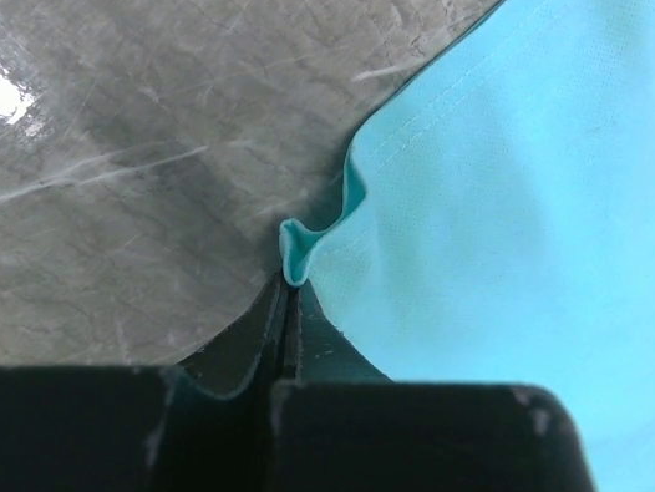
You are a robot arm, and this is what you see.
What is the depth value of the point at (582, 155)? (Unit: cm) Digits only.
Answer: 18.9
Please verify whether the lens is less than 9 cm from the point at (42, 106). Yes or no?
Answer: no
Please compare the point at (497, 77) and the point at (406, 313) and say which is nearer to the camera.
Answer: point at (497, 77)
Give me the range from the camera to the point at (589, 6). (Unit: cm) Digits only.
Answer: 16.1
How far does the camera sit from the point at (275, 120)? (Unit: cm) Digits only.
Answer: 14.1
Find the depth of the point at (345, 51). (Unit: cm) Digits only.
Answer: 13.9
